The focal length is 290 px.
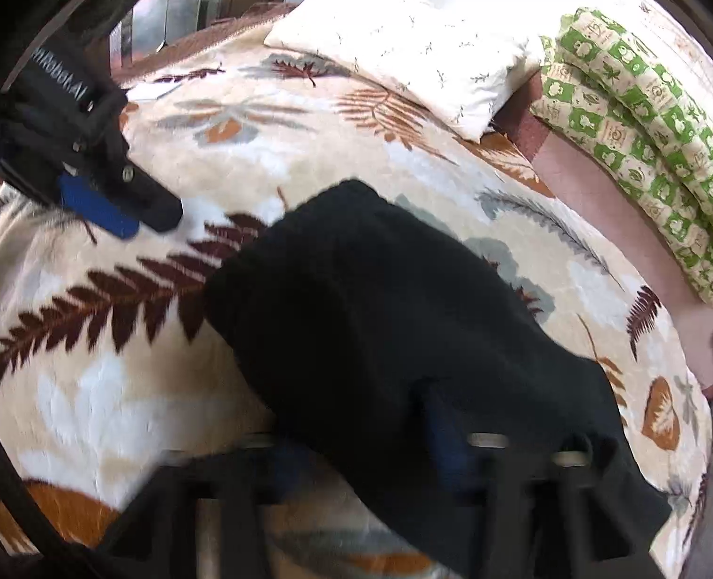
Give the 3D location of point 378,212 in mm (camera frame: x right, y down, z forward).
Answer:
(10, -34, 125)

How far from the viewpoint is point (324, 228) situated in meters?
0.112

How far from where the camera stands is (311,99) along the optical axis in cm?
27.9

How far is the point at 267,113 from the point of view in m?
0.236

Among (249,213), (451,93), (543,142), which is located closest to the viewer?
(249,213)

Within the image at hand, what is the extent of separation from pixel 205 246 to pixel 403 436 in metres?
0.130

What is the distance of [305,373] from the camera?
9.4cm

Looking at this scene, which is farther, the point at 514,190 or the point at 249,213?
the point at 514,190

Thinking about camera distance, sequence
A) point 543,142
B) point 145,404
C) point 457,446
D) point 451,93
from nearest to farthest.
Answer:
point 457,446, point 145,404, point 451,93, point 543,142

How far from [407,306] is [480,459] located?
0.065m

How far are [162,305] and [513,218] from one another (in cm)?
28.6

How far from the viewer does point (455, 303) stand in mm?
122

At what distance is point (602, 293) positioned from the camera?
0.772ft

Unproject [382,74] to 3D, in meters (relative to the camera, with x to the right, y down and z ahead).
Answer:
(0.030, -0.280, 0.299)

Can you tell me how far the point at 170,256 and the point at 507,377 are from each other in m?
0.176

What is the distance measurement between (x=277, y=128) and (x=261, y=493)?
258 mm

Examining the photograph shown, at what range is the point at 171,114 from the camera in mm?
210

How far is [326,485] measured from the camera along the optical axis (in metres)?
0.096

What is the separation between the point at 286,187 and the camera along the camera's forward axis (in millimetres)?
178

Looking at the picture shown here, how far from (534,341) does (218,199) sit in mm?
197

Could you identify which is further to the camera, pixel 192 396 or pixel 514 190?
pixel 514 190

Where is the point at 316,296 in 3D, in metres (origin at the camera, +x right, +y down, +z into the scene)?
(-0.014, 0.002, 0.099)

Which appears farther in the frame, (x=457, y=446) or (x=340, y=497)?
(x=340, y=497)
